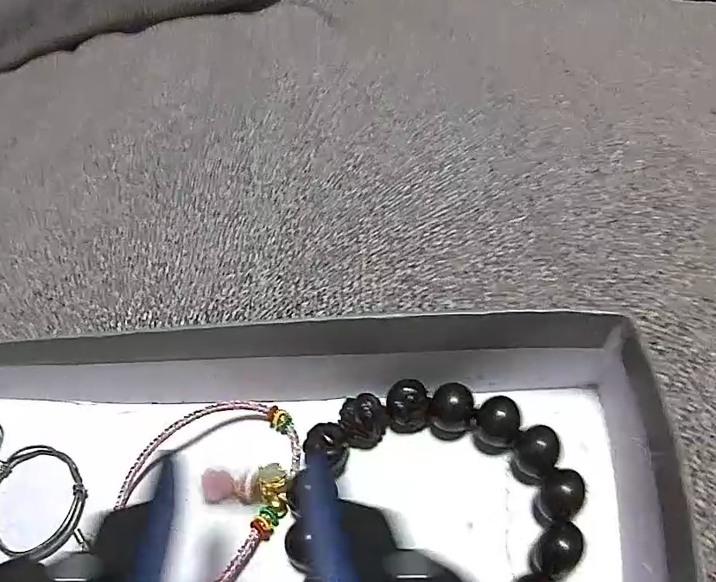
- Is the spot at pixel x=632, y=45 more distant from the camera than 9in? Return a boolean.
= True
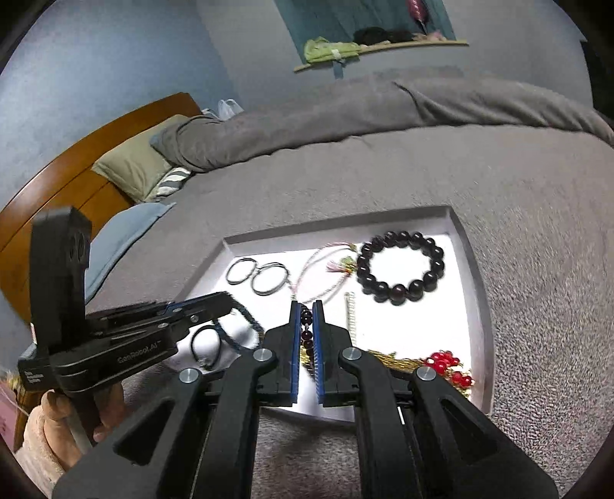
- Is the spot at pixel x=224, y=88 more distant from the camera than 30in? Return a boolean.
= True
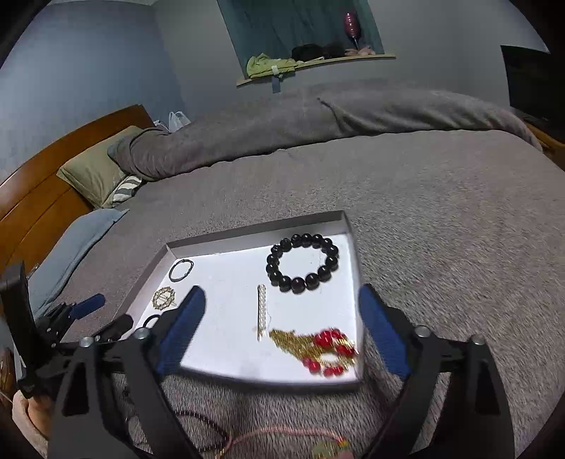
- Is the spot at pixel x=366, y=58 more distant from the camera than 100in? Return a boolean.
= False
